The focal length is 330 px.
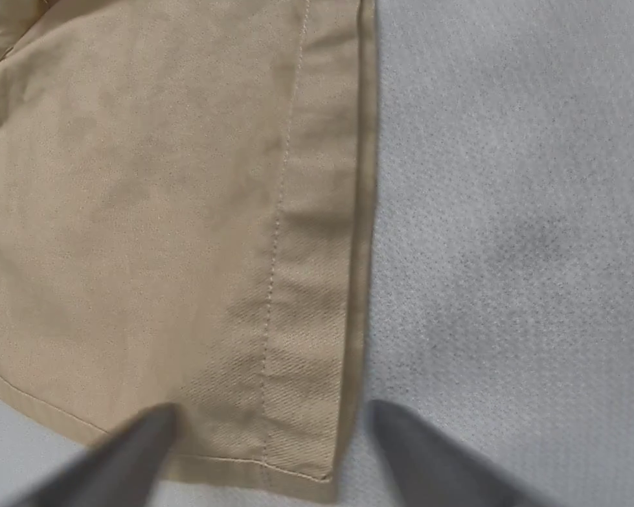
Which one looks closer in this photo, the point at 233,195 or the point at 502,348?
the point at 502,348

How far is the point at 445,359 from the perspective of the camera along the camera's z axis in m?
0.081

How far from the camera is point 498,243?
0.260 ft

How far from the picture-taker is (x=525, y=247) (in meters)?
0.077

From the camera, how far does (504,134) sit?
0.079 m

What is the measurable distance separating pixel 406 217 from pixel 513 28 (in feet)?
0.210

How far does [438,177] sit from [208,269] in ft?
0.238

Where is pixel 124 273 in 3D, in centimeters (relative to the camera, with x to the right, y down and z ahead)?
(-7.2, 0.8, 11.2)

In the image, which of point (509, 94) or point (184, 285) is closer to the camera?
point (509, 94)

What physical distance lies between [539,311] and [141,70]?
16.5cm

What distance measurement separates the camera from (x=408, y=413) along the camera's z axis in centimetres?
8.2

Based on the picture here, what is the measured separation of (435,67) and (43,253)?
17.9 centimetres

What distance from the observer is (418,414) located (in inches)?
3.23

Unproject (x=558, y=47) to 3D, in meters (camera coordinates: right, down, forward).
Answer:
(0.070, -0.055, 0.074)

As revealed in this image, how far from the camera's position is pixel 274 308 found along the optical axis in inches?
3.71

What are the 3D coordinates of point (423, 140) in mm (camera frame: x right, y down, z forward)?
(29, -30, 86)

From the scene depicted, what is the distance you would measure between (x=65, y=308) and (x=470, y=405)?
0.510 feet

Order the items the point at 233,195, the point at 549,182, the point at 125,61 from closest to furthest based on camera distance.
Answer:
the point at 549,182 → the point at 233,195 → the point at 125,61

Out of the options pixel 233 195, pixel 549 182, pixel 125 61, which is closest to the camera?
pixel 549 182

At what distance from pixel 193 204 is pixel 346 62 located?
0.219 feet

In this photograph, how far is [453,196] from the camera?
3.27 inches

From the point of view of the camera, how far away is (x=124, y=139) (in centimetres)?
11.9

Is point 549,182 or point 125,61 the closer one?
point 549,182
